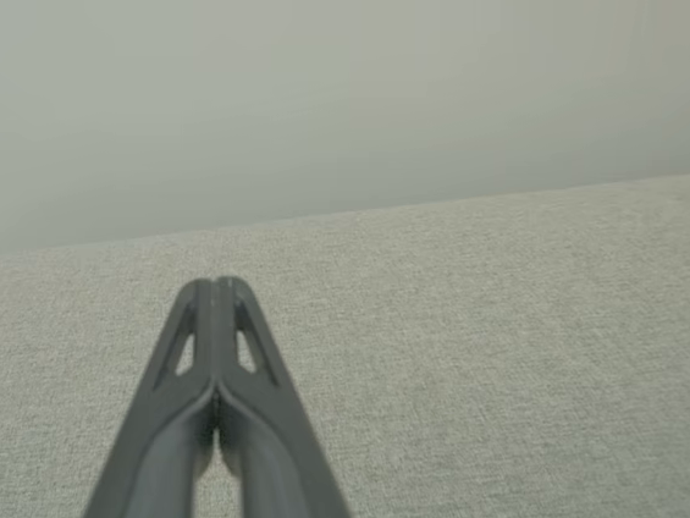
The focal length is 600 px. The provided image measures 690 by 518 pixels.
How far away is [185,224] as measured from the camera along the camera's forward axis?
73.5 cm

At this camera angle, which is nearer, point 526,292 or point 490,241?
point 526,292

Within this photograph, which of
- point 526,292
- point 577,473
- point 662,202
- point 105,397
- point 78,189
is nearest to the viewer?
point 577,473

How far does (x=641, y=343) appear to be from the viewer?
13.20 inches

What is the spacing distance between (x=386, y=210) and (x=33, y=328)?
28.7 cm

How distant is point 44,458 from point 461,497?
0.611 ft

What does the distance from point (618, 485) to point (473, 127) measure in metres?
0.510

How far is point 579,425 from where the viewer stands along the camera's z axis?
28.8 centimetres

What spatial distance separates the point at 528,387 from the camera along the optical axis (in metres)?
0.307

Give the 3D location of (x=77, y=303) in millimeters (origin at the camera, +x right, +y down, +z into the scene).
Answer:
(-177, 30, 375)

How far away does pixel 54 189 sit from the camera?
692 mm

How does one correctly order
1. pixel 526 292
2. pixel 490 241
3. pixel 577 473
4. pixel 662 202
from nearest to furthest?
pixel 577 473
pixel 526 292
pixel 490 241
pixel 662 202

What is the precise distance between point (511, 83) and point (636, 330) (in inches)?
16.34

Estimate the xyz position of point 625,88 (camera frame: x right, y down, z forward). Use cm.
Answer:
(28.9, -18.1, 71.1)

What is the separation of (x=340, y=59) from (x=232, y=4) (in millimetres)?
128

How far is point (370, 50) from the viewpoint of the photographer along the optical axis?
0.653 meters

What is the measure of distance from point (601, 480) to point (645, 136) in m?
0.572

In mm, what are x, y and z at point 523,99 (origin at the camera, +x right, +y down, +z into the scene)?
(187, -173, 704)

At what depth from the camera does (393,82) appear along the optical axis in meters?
0.676

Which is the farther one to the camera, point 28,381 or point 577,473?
point 28,381

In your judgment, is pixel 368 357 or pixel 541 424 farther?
pixel 368 357

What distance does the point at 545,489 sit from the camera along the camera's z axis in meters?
0.260

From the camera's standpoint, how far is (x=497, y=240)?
17.25 inches
